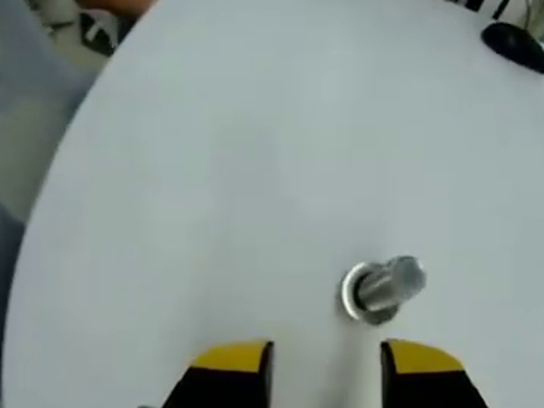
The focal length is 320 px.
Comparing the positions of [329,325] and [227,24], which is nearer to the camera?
[329,325]

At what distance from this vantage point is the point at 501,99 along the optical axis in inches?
9.80

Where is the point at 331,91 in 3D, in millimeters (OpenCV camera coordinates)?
(47, -92, 245)

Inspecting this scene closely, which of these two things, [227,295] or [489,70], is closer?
[227,295]

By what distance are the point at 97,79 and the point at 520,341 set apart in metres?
0.426

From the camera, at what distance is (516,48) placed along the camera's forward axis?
269 mm

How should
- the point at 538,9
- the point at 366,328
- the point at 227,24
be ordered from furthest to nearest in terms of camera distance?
the point at 538,9 → the point at 227,24 → the point at 366,328

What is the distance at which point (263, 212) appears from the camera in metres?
0.203

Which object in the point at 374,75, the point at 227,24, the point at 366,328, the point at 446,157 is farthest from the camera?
the point at 227,24

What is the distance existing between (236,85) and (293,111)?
5.5cm

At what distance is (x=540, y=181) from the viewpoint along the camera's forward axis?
20.9cm

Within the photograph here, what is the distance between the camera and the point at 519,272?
0.177 m

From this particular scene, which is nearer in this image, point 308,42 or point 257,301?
point 257,301

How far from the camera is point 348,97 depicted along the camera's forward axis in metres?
0.242

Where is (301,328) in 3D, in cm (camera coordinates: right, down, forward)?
(1.5, 7.1, 17.2)

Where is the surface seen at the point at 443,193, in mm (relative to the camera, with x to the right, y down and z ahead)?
(123, -8, 206)

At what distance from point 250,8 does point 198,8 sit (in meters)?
0.062

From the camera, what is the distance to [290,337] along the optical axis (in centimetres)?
17.0

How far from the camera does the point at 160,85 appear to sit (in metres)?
0.253

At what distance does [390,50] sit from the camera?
271mm

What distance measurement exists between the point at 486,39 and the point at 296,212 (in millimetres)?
333

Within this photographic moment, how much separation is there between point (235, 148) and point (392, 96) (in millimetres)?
139

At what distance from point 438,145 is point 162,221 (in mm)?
213
